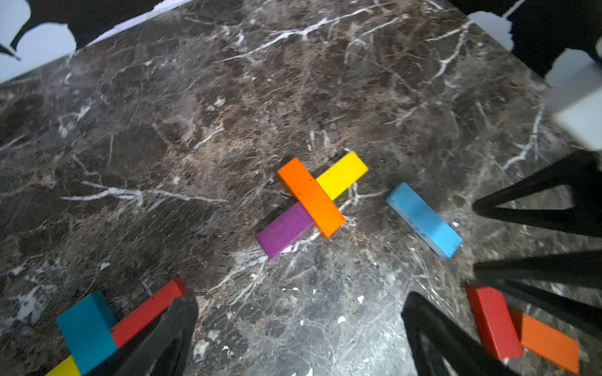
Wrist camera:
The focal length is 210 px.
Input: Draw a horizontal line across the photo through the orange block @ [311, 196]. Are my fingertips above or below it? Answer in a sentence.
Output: In the photo, the fingertips are below the orange block @ [311, 196].
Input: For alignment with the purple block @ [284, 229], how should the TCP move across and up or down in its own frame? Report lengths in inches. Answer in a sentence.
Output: The in-plane displacement from the gripper axis to the purple block @ [284, 229] amounts to 0.5 inches left and 2.2 inches down.
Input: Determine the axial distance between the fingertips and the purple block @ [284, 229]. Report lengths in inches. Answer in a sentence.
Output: In the gripper's forward direction, the gap from the tips to the purple block @ [284, 229] measures 4.6 inches.
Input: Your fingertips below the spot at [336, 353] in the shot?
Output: No.
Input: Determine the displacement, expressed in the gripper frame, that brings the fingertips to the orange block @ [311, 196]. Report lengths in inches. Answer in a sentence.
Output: In the gripper's frame, the offset from the fingertips to the orange block @ [311, 196] is 0.7 inches right, 1.3 inches down and 5.6 inches forward.
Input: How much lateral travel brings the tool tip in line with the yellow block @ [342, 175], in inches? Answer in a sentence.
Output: The left-right offset of the yellow block @ [342, 175] with respect to the end effector is 2.1 inches right.
